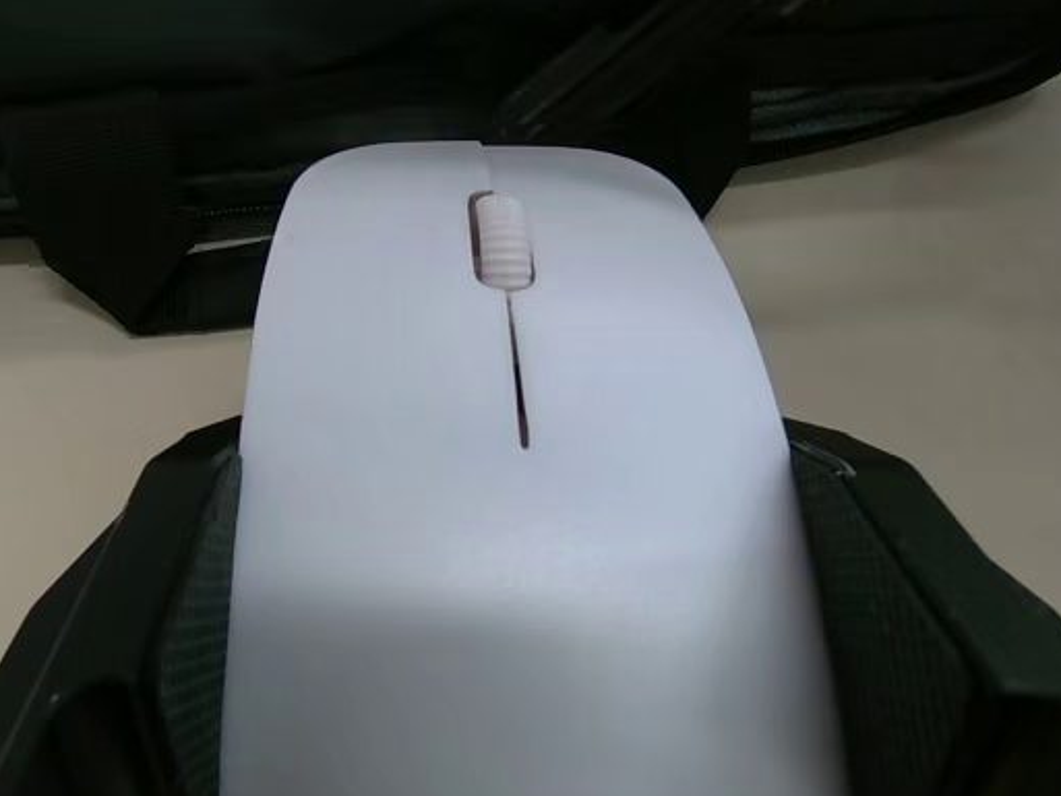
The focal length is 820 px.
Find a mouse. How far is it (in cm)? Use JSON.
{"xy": [524, 625], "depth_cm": 7.4}
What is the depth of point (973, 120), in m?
0.19
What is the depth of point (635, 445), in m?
0.08
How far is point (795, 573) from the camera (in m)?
0.08
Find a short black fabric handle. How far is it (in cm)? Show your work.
Pixel: (92, 170)
Endpoints: (46, 106), (214, 330)
Apparent span = √((214 − 46)² + (330 − 106)²) = 280 px
Actual span ≈ 6.0 cm
Distance from the camera = focal length × actual span / apparent span = 820 × 6.0 / 280 = 17.6 cm
